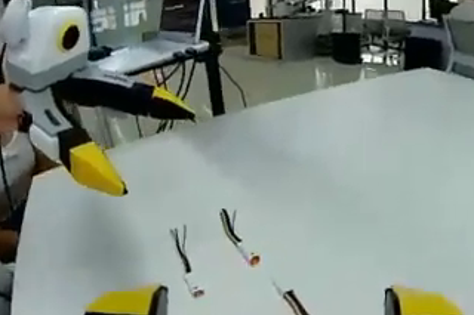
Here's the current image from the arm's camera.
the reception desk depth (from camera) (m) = 4.741
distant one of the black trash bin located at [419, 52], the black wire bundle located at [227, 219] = black trash bin
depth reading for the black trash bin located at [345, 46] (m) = 4.600
